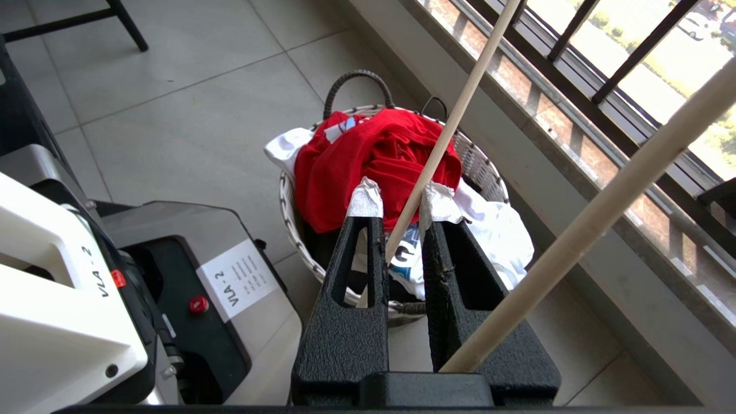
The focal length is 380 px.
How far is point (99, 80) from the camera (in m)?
1.051
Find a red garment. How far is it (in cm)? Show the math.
Location: (382, 150)
Edge pixels: (325, 232), (386, 109)
Span in the image = sqrt((386 - 325)^2 + (232 - 109)^2) = 137 px
Actual span ≈ 20.0 cm
Depth = focal length * actual span / span in the image = 380 * 20.0 / 137 = 55.5 cm
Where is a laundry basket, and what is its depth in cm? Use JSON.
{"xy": [481, 176], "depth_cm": 64.6}
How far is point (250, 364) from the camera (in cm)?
54.7
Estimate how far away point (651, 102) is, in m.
0.711
